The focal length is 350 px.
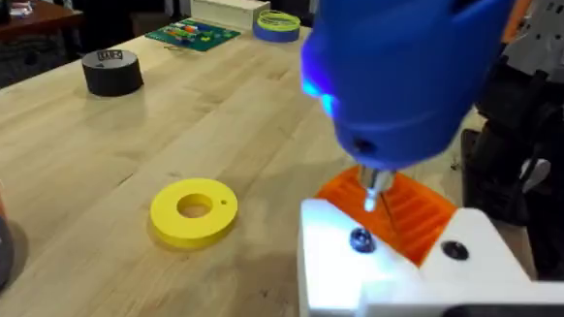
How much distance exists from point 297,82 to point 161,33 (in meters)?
0.38

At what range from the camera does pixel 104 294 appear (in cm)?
29.9

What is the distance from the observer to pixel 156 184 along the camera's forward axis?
0.41 metres

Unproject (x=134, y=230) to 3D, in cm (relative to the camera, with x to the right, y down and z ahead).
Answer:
(-14.8, 7.2, 35.6)

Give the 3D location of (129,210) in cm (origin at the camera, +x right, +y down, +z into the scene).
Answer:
(-16.2, 5.5, 37.6)

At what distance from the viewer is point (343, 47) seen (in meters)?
0.08

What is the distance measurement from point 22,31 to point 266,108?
960 mm

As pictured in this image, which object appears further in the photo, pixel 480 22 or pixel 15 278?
pixel 15 278

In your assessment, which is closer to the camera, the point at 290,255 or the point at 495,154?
the point at 290,255

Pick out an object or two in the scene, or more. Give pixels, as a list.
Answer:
- screw (361, 238)

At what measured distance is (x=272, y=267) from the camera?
13.18 inches

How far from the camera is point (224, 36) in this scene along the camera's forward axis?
837 mm

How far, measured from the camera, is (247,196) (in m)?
0.41

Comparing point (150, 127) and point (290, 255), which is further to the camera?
point (150, 127)

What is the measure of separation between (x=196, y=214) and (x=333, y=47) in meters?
0.33

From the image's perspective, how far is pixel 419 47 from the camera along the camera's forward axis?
70 millimetres

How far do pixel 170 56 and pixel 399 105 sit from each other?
28.26 inches

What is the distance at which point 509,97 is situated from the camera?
38.3 cm
